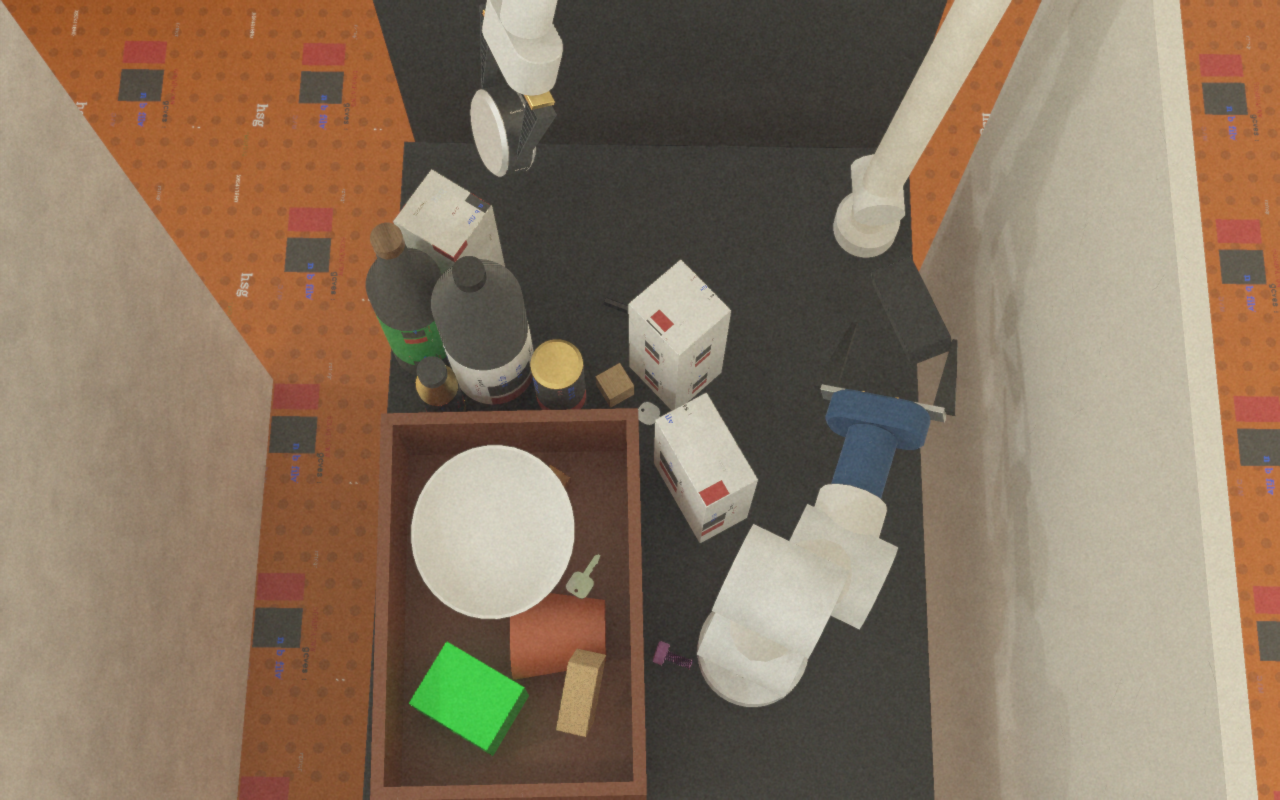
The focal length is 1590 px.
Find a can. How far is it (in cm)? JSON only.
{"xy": [558, 376], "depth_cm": 160.0}
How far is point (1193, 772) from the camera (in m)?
1.09
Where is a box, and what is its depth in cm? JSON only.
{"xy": [469, 698], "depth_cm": 156.5}
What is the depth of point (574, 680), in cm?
153.2
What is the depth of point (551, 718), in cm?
162.9
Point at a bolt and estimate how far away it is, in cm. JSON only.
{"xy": [670, 656], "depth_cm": 163.6}
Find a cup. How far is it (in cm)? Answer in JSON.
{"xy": [555, 634], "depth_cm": 157.0}
